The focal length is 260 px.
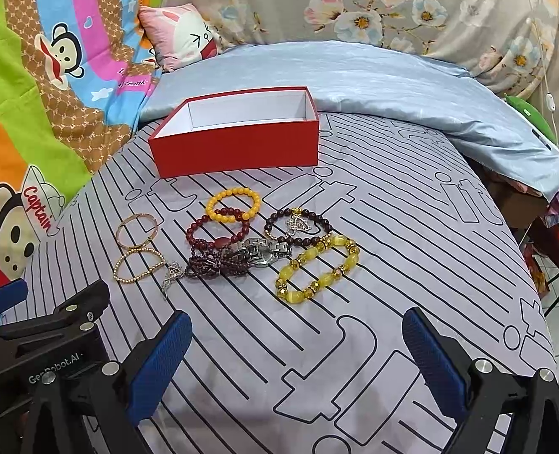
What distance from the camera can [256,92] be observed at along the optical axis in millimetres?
428

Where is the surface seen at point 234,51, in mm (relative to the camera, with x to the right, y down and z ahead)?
(-215, -785, 962)

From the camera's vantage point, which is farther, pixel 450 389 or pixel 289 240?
pixel 289 240

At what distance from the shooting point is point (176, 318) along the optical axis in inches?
3.93

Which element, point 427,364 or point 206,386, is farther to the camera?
point 206,386

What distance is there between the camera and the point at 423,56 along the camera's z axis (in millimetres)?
892

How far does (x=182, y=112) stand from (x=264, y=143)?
0.212m

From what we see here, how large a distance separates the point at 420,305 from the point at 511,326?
105mm

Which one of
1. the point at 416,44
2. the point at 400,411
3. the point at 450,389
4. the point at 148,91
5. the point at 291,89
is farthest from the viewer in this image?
the point at 416,44

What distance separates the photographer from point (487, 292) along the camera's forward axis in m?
0.186

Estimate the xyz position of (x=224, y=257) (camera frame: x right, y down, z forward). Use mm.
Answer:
(-49, 27, 226)

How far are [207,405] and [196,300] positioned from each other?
92 millimetres

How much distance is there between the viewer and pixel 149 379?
68 millimetres

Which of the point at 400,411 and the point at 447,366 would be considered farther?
the point at 400,411

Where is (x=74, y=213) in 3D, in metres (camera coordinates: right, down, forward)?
(-0.321, -0.025, 0.313)

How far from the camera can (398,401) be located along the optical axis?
0.138 meters

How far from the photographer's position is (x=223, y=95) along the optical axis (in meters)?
0.432

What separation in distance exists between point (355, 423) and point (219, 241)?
19.9cm

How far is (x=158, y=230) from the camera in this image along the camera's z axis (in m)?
0.276

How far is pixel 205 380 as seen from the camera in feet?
0.526

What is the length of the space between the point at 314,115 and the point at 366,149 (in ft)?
0.340

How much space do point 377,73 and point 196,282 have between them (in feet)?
2.517

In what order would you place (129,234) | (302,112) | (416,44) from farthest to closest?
(416,44) > (302,112) > (129,234)
